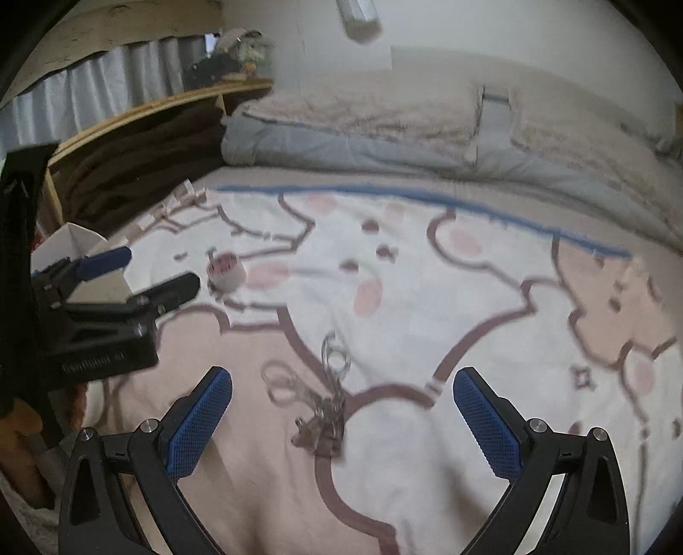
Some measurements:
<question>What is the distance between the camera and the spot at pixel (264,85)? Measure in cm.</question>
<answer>87.1 centimeters.</answer>
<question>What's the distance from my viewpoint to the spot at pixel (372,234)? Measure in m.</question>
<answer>0.332 meters.</answer>
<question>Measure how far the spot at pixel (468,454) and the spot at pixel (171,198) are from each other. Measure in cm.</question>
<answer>64.9 centimeters.</answer>
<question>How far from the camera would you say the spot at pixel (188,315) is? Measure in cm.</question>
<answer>26.1 centimeters.</answer>
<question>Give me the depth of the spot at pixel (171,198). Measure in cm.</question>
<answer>46.5 centimeters.</answer>
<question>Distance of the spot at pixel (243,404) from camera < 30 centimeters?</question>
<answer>Yes.</answer>
